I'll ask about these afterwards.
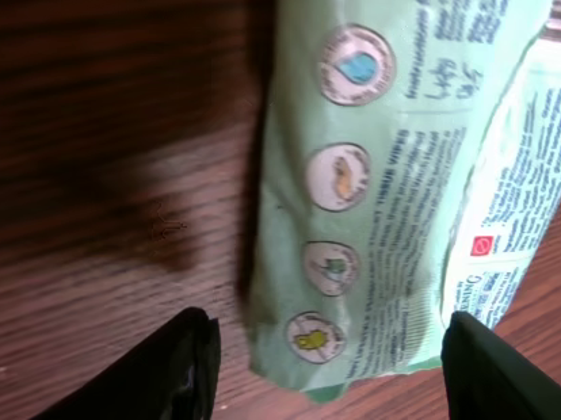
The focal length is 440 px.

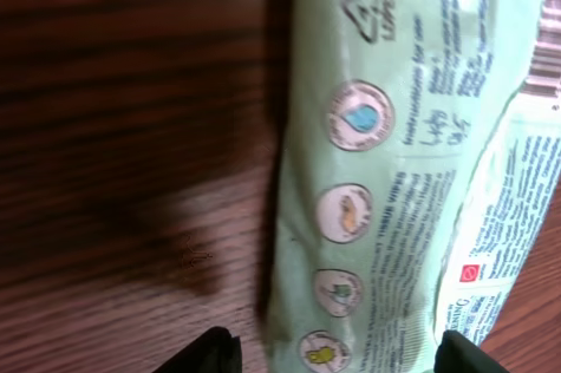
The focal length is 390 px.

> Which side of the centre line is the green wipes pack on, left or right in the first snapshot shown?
Right
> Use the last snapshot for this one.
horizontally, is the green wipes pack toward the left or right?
Right
